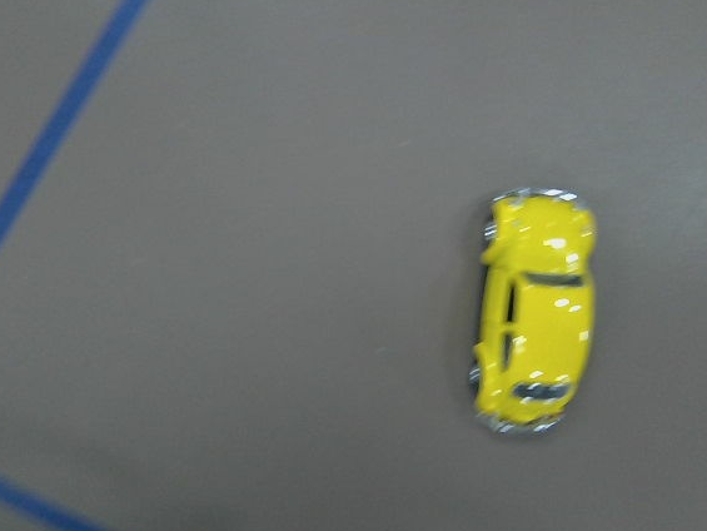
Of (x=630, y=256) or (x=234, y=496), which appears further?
(x=630, y=256)

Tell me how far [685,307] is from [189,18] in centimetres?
29.7

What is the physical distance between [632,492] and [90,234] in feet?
1.01

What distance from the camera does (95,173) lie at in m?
0.28

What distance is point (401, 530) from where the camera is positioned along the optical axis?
297 millimetres

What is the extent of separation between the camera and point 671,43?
1.003 feet

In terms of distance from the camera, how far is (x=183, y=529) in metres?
0.29

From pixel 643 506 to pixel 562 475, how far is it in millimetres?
50

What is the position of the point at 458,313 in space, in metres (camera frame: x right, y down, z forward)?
(0.054, 0.025, 0.297)

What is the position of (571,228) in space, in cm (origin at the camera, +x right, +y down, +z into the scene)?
(10.9, -1.9, 29.3)

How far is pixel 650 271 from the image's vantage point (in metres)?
0.31

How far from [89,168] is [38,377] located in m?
0.10

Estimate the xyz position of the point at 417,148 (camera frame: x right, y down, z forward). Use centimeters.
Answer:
(3.2, -5.9, 29.4)

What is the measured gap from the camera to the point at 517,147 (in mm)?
300

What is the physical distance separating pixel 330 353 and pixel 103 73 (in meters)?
0.18

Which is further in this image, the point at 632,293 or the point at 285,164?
the point at 632,293

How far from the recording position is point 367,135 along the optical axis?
0.29 metres

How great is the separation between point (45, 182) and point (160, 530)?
7.06 inches

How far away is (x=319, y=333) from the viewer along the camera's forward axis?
0.955 feet

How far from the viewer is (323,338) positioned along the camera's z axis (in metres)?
0.29

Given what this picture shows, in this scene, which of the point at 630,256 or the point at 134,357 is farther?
the point at 630,256
